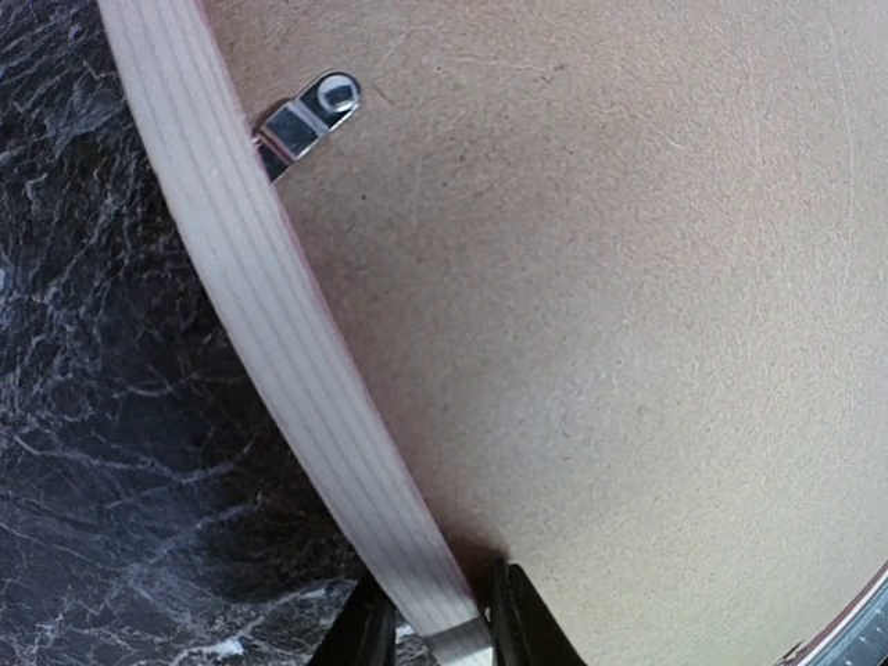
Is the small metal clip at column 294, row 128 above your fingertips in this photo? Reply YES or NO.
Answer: YES.
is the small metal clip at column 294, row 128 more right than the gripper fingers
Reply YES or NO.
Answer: NO.
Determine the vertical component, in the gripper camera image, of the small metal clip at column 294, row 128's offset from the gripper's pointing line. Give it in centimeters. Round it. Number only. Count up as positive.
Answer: +9
